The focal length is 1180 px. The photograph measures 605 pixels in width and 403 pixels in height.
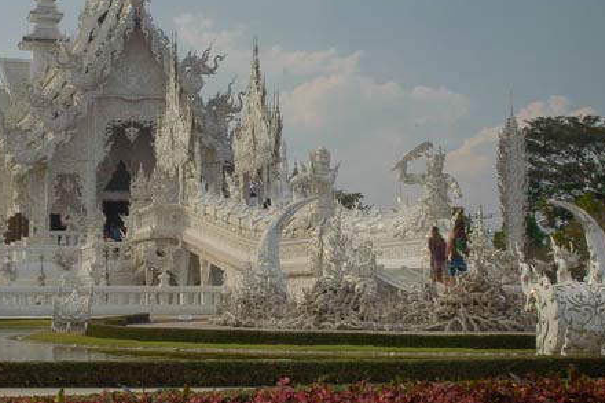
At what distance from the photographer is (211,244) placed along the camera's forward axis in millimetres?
27280

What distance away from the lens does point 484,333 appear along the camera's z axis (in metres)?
14.1

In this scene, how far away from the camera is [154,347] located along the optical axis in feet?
45.3

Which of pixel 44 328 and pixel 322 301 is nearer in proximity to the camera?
pixel 322 301

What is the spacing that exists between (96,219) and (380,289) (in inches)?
697

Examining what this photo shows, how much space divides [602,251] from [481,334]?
164cm

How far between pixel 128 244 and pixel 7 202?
7478 millimetres

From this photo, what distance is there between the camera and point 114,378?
1026cm

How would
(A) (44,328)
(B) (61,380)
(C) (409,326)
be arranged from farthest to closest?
(A) (44,328)
(C) (409,326)
(B) (61,380)

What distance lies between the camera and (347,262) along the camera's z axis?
1694 centimetres

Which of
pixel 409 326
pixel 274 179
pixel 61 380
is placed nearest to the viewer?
pixel 61 380

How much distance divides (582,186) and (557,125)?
272cm

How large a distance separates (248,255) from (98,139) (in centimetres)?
1523

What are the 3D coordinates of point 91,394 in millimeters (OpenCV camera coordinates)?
(-1536, 1402, 8576)

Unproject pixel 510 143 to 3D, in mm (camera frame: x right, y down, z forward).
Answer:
(4016, -1129, 23240)

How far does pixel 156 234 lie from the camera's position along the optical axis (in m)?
30.8

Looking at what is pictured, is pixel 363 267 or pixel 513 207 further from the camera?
pixel 513 207

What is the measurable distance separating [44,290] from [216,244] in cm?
444

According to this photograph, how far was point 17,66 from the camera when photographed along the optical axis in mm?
47642

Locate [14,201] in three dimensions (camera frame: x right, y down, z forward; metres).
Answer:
(-9.47, 0.02, 38.25)

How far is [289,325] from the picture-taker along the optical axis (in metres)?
16.5

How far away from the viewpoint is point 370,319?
1597cm

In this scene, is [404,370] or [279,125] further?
[279,125]
